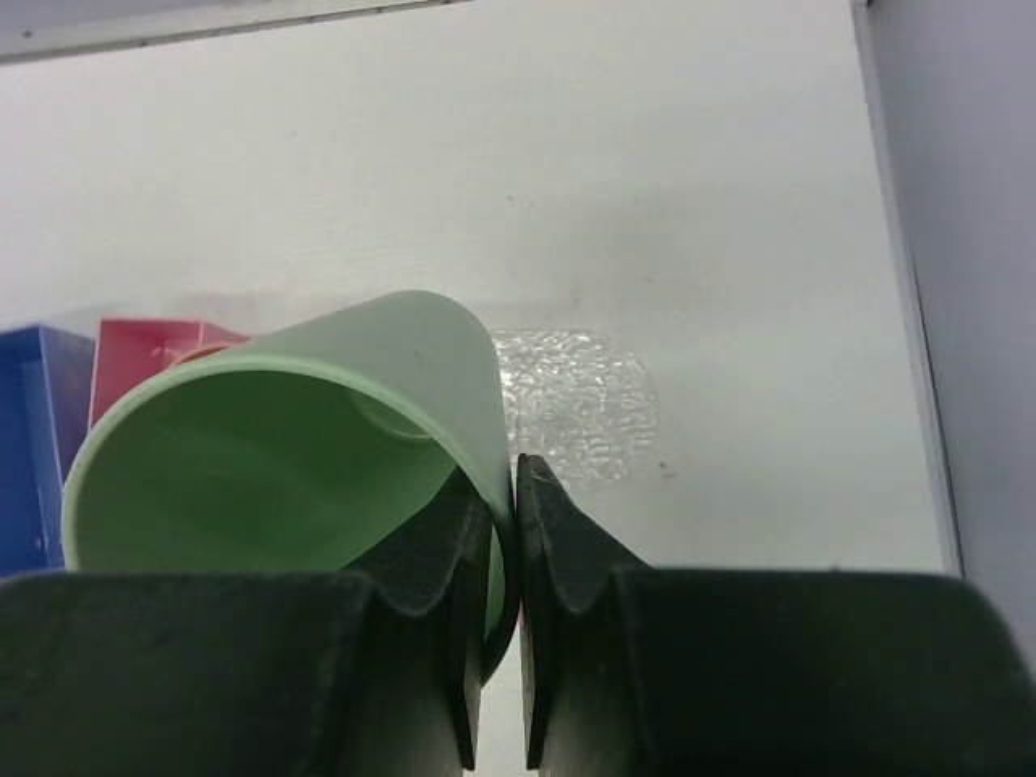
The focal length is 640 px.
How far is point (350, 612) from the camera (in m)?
0.035
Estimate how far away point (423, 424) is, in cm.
10.7
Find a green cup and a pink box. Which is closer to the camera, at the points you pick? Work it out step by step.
Green cup: pixel (271, 454), depth ~ 17.1 cm
Pink box: pixel (138, 348), depth ~ 45.3 cm
Depths: 17.1 < 45.3
Closer: green cup
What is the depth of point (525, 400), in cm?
46.4
